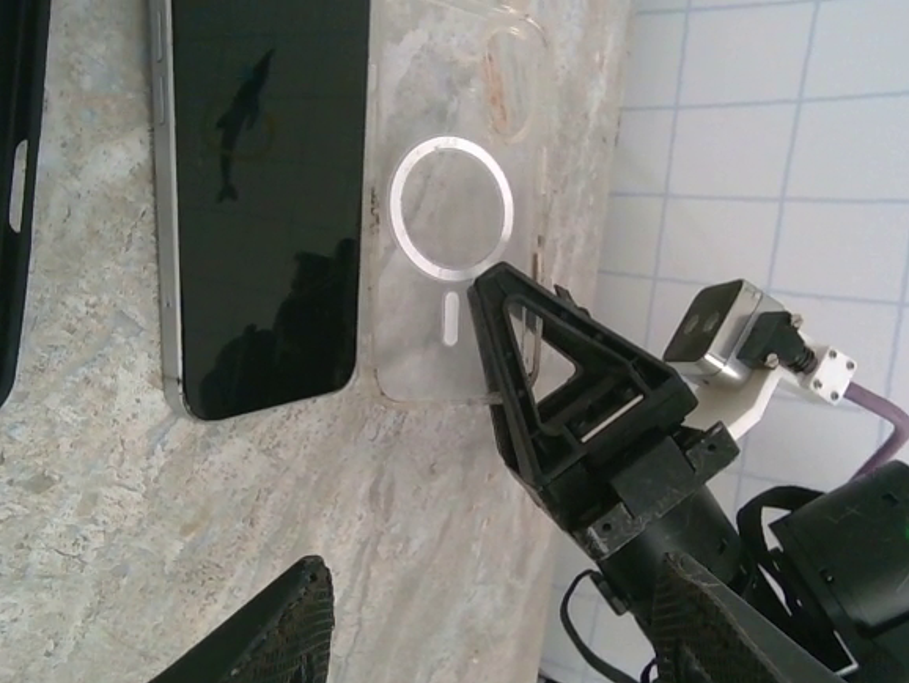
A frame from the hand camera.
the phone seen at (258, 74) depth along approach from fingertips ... 115 mm.
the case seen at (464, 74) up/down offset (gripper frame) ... 66 mm up.
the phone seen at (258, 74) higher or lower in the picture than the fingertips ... Higher.
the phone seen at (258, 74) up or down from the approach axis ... Up.
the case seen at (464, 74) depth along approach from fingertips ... 229 mm.
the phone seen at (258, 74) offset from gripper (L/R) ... 64 mm to the left.
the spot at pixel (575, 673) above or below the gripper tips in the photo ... Below.
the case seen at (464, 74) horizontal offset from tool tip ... 12 mm to the left.
